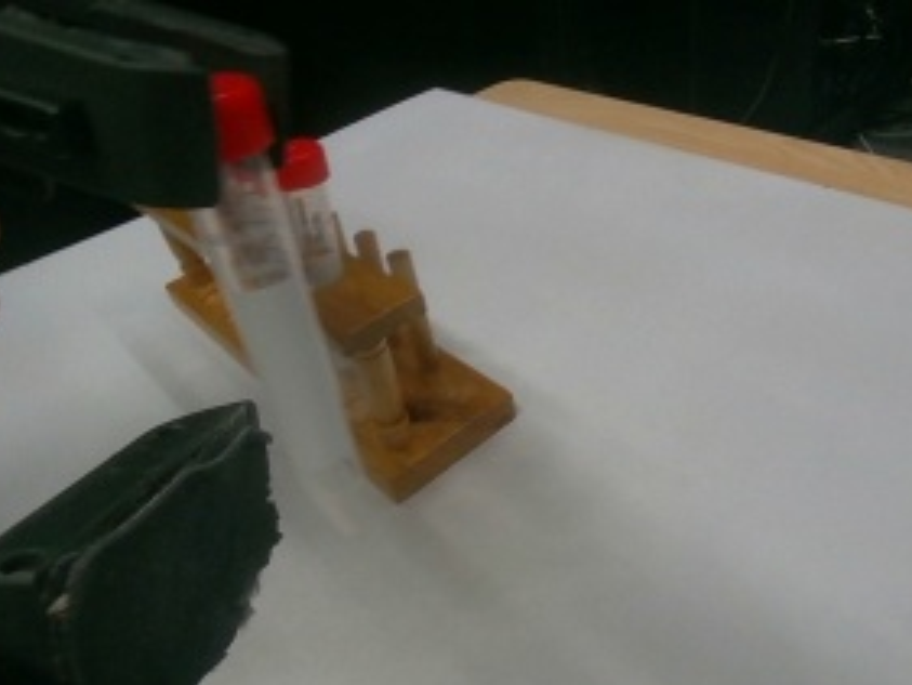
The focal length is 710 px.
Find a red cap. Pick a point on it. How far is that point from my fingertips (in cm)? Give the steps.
Where the fingertips would meet: at (593, 430), depth ≈ 11.2 cm
Red cap: at (238, 105), depth ≈ 12.2 cm
Ahead = object depth − fingertip depth = 12.2 − 11.2 = 1.0 cm
Right of the fingertips ≈ -6.1 cm
Down from the fingertips ≈ -5.6 cm
Straight-line distance = √(ahead² + right² + down²) = √(1.0² + (-6.1)² + (-5.6)²) = 8.3 cm
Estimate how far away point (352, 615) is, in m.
0.251
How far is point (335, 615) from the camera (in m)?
0.252
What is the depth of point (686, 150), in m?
0.540
